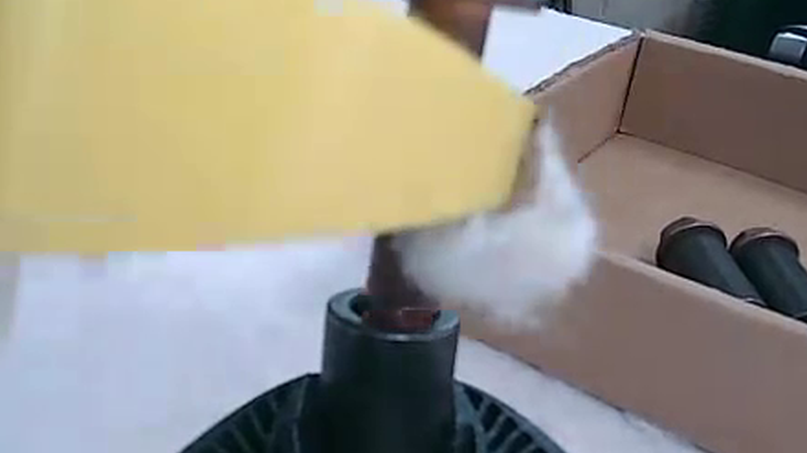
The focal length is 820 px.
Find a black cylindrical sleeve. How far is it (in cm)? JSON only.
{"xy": [380, 373], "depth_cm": 10.9}
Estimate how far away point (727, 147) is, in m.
0.31
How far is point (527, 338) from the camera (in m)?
0.21
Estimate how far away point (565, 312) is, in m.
0.19
